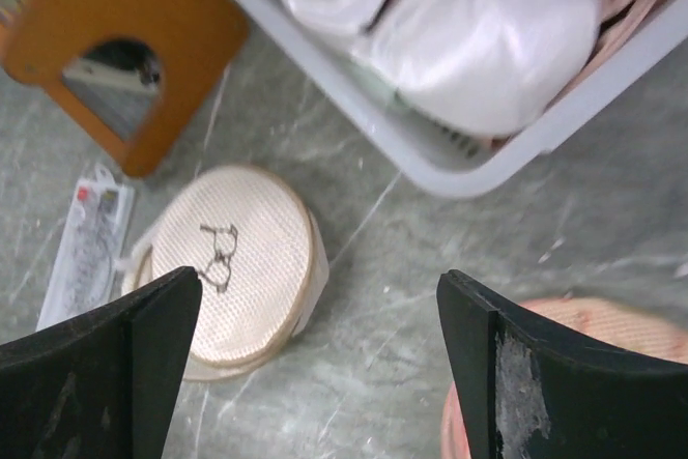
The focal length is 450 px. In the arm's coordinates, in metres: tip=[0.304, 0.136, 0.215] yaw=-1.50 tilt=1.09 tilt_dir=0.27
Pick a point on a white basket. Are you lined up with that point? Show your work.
White basket: pixel (435, 155)
Going straight down, the gripper lands at: (423, 293)
Offset right in the image ≈ 0.023 m
Offset up in the image ≈ 0.082 m
Image right, in the arm's axes = (cos(yaw), sin(yaw)) = (cos(-1.50), sin(-1.50)) = (0.071, -0.997)
Image up, in the arm's axes = (-sin(yaw), cos(yaw)) = (0.997, 0.071)
Move = offset right × image right + offset up × image up = 0.023 × (0.071, -0.997) + 0.082 × (0.997, 0.071) = (0.083, -0.017) m
Goal = tip + move = (0.304, 0.136) + (0.083, -0.017) = (0.387, 0.119) m
Length of the move = √(0.083² + (-0.017)²) = 0.085 m
Lined up (within 0.02 m)? 0.085 ≥ 0.02, so no
